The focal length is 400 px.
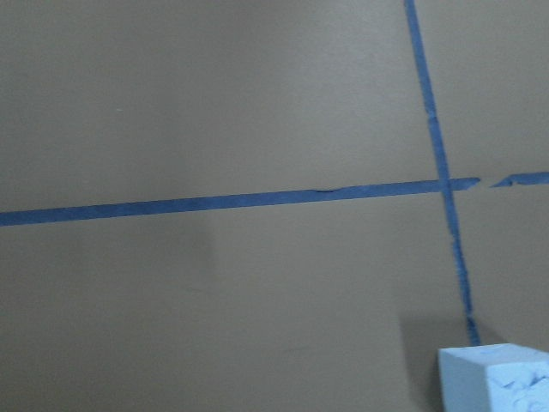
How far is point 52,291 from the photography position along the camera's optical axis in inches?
11.75

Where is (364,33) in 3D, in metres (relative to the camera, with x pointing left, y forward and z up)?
(-0.079, 0.353, 0.155)

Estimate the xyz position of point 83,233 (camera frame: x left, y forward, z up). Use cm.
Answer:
(14.7, 30.7, -1.9)

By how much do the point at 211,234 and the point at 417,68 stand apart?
0.231m

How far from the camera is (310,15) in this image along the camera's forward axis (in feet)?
1.152

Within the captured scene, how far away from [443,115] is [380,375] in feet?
0.734

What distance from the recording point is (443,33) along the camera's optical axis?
0.361 metres

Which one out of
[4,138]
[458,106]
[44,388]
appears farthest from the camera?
[458,106]

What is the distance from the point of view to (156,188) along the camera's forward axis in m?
0.316

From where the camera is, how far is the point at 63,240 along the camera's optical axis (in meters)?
0.305

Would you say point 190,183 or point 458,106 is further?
point 458,106

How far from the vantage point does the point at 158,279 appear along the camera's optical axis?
30.6 cm

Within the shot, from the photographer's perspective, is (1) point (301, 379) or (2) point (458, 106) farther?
(2) point (458, 106)

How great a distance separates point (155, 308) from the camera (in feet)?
0.994

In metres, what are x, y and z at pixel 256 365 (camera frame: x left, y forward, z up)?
(0.014, 0.303, -0.119)

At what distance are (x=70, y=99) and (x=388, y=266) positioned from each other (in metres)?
0.289

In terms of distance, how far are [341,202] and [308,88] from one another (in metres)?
0.101

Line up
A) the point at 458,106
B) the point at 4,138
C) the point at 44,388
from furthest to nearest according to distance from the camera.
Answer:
the point at 458,106
the point at 4,138
the point at 44,388

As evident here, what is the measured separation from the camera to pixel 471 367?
10.33 inches

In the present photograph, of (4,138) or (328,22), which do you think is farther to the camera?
(328,22)

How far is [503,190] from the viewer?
0.342 m

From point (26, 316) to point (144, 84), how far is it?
0.656 feet

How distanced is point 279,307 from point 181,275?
0.080 meters
